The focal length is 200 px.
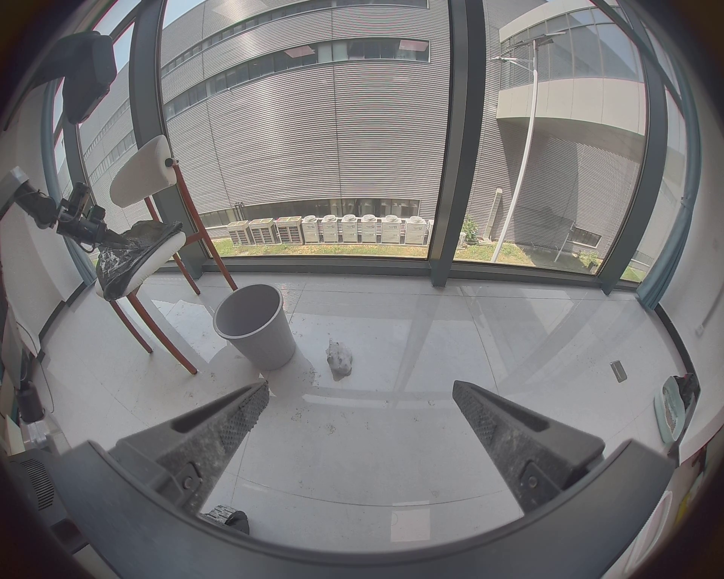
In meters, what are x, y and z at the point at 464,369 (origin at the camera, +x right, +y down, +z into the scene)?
(0.364, 0.278, 0.610)

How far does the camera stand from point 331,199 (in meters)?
0.883

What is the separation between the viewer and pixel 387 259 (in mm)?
1039

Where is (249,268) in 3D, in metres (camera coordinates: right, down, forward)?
(-0.661, -0.131, 1.064)

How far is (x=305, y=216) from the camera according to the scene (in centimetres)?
94.8

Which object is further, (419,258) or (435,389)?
(419,258)

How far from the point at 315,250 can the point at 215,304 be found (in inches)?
24.52

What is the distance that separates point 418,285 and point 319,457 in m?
0.814

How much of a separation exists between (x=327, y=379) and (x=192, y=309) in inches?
33.85

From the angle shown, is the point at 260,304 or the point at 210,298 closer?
the point at 260,304

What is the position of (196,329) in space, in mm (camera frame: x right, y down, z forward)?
(-788, 188, 757)

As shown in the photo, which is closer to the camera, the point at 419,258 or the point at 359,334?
the point at 359,334

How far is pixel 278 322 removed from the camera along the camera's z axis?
54.5cm

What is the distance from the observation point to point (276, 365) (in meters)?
0.620

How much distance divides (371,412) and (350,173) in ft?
3.052

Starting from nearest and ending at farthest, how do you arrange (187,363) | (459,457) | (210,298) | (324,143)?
(459,457) < (187,363) < (324,143) < (210,298)

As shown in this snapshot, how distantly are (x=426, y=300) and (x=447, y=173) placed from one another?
563 millimetres

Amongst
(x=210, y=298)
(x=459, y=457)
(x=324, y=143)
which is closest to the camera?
(x=459, y=457)

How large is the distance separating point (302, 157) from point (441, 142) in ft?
1.983

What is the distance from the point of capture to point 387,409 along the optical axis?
0.536 meters

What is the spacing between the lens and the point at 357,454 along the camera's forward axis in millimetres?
440

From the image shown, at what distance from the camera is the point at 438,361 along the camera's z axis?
0.645 meters

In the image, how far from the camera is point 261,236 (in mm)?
1045
